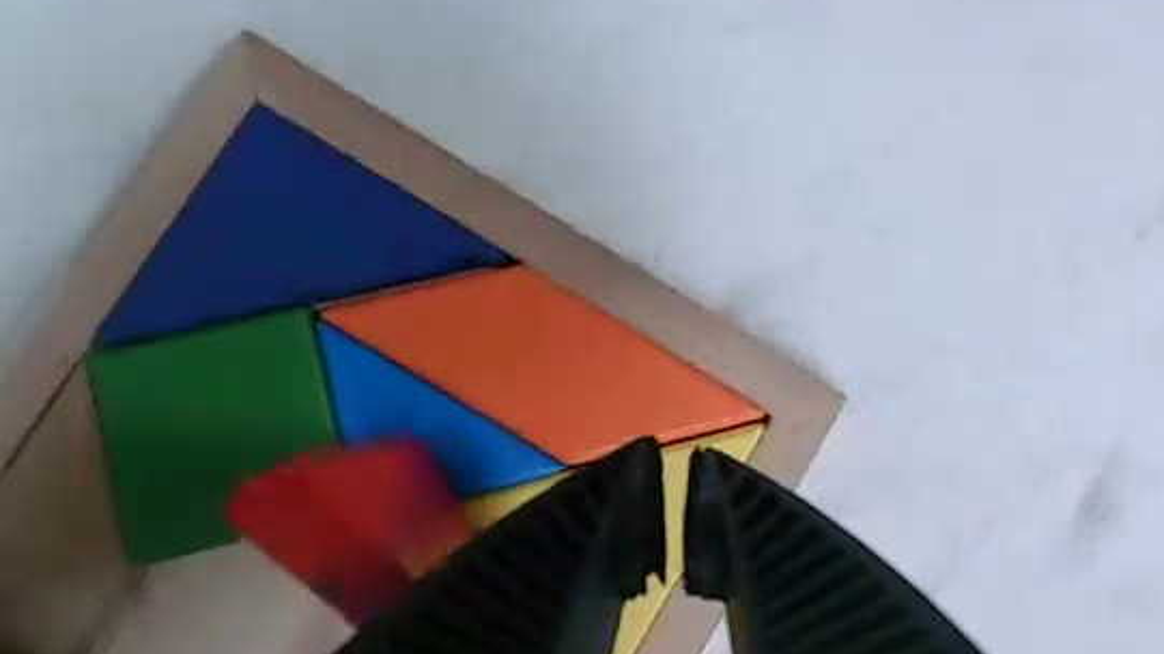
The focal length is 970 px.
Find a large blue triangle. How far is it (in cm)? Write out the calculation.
Pixel: (267, 224)
Opposite edges: (263, 106), (305, 304)
Span in the image = sqrt((305 - 263)^2 + (304 - 106)^2) = 202 px
Actual span ≈ 3.8 cm
Distance = focal length * actual span / span in the image = 970 * 3.8 / 202 = 18.2 cm
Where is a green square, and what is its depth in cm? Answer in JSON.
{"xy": [203, 429], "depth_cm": 17.5}
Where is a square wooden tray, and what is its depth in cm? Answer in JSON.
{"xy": [648, 308], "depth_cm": 18.6}
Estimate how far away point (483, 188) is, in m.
0.185
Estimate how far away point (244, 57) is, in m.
0.185
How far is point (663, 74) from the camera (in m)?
0.197
